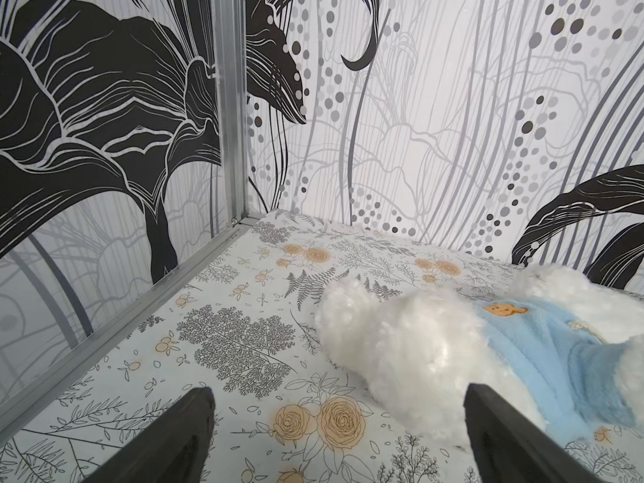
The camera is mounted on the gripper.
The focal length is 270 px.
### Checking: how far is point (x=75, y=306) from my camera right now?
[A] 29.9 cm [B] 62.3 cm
A

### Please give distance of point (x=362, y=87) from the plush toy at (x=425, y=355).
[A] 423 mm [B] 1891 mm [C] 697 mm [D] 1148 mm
A

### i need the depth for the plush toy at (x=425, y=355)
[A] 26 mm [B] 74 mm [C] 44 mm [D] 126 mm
D

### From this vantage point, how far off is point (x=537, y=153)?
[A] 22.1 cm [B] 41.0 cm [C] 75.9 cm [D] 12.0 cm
B

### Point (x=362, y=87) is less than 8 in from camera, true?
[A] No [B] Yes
A

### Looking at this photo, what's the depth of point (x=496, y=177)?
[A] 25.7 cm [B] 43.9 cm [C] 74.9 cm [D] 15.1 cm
B

